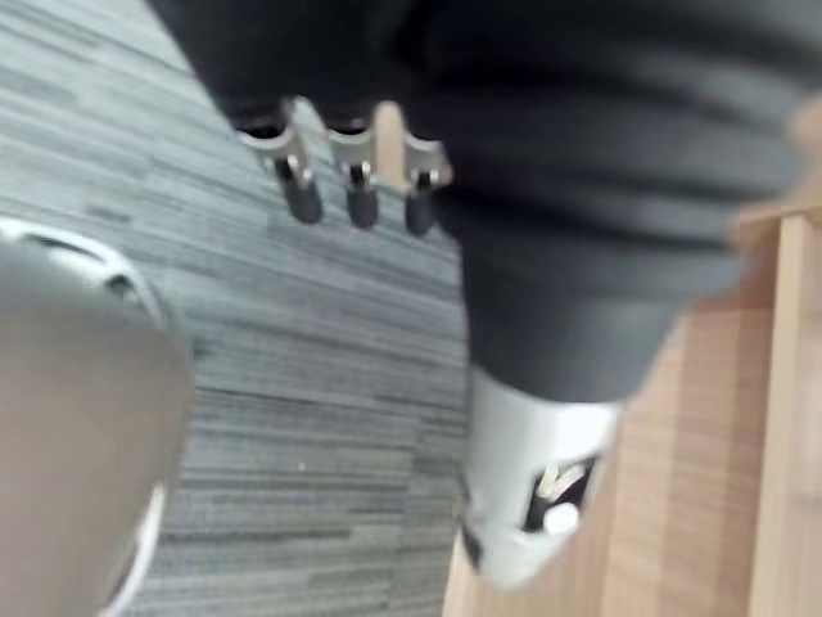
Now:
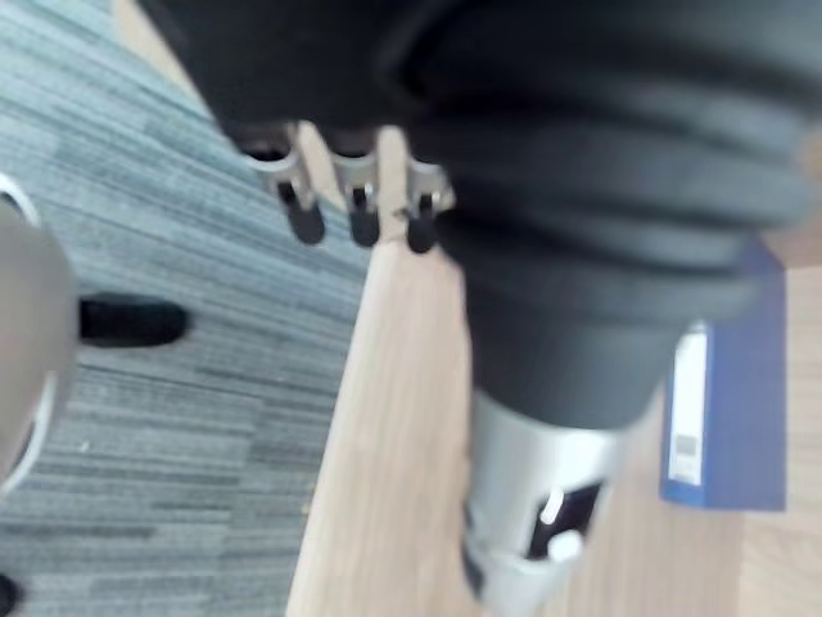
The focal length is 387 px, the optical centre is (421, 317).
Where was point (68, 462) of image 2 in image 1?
[291, 480]
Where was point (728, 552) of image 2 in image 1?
out of view
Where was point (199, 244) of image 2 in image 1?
[369, 291]
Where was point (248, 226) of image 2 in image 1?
[402, 270]
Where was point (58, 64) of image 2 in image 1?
hidden
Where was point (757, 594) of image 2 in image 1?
out of view
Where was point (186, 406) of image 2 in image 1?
[367, 428]
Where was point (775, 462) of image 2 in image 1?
out of view
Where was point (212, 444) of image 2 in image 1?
[387, 458]
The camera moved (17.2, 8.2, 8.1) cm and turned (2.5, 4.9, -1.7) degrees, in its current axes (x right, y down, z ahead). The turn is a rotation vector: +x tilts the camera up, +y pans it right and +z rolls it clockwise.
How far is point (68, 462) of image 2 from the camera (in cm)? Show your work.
Match in image 1: (291, 480)
Lens distortion: small
With the camera's turn undone = (291, 480) rotated by (-2.5, -4.9, 1.7) degrees = (245, 502)
Parallax in x = 245 - 68 = 177 px
Pixels from centre = 245 - 421 = -176 px
Depth = (focal length * move right - pixels from centre * move ahead) / parallax = (387 * 17.2 - (-176) * 8.1) / 177 = (6656.4 - (-1425.6)) / 177 = 8082 / 177 = 45.7 cm
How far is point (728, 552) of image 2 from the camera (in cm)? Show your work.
Match in image 1: out of view, so can't triangulate
Depth ≈ 43.0 cm
